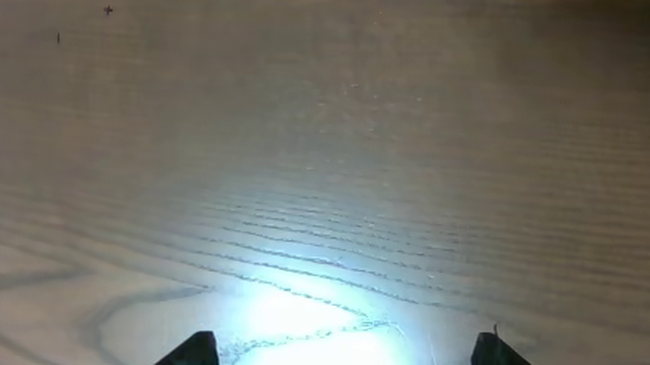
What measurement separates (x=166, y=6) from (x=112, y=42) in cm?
4.2

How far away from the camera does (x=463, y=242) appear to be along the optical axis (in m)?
0.26

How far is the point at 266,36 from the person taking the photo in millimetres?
276

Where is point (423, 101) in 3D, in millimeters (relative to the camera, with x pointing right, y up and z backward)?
(54, 44, -260)

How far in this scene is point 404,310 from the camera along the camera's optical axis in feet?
0.89

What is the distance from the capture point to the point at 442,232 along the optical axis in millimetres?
263

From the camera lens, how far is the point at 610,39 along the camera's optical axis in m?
0.24

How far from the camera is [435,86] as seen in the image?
0.846 ft

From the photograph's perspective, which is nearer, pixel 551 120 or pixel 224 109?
pixel 551 120

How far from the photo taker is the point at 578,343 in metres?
0.25

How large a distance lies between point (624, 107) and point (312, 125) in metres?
0.16

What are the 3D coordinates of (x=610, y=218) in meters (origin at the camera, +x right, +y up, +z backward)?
(0.149, -0.019, -0.244)

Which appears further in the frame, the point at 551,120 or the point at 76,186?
the point at 76,186

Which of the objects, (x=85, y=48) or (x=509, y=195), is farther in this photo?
(x=85, y=48)

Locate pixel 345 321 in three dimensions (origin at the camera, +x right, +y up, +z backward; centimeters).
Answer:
(1.2, -8.1, -28.0)

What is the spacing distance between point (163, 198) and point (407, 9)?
180 mm

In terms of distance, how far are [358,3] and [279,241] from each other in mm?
141

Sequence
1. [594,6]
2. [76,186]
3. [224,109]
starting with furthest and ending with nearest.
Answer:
[76,186]
[224,109]
[594,6]

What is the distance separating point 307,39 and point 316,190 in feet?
0.28

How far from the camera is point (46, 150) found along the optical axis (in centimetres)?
31.3

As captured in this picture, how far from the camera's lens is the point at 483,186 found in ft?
0.84

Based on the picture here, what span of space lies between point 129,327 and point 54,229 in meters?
0.08

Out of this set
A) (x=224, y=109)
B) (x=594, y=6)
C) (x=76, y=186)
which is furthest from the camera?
(x=76, y=186)
